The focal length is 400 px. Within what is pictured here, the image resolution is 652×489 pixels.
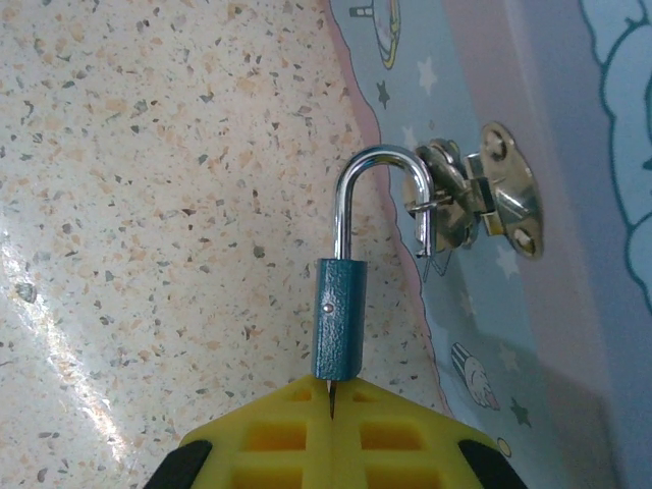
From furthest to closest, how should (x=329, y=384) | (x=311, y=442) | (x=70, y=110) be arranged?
(x=70, y=110)
(x=329, y=384)
(x=311, y=442)

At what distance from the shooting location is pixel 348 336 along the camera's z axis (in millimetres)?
81

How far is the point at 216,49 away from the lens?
0.111m

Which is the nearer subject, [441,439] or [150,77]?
[441,439]

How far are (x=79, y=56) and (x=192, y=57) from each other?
2.8cm

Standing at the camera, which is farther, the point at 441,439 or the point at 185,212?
the point at 185,212

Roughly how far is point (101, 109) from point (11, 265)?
0.048m

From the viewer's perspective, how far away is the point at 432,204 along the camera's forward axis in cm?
7.7

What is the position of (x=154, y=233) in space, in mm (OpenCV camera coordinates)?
(-49, -4, 112)

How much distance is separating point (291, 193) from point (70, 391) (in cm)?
8.4

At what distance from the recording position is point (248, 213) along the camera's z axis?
0.116 meters

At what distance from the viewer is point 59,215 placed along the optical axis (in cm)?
10.6

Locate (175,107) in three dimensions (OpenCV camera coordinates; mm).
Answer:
(-42, -39, 110)

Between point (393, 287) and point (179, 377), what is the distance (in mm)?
70

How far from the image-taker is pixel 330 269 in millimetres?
81

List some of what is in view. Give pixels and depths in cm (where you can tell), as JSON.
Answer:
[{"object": "hasp", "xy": [489, 199]}, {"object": "cartoon tin", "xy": [571, 336]}, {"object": "key", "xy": [331, 395], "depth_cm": 8.0}]

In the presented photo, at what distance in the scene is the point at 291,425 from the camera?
0.072 metres

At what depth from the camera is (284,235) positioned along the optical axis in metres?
0.119
